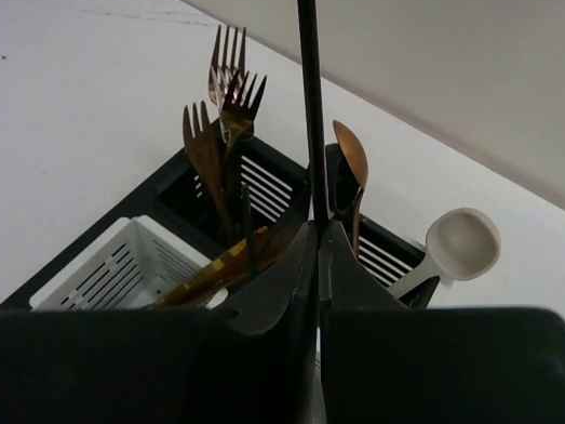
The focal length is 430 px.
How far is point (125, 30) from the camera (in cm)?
53.6
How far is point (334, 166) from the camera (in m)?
0.272
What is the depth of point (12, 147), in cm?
42.0
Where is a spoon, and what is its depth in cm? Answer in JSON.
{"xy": [462, 241], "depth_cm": 28.4}
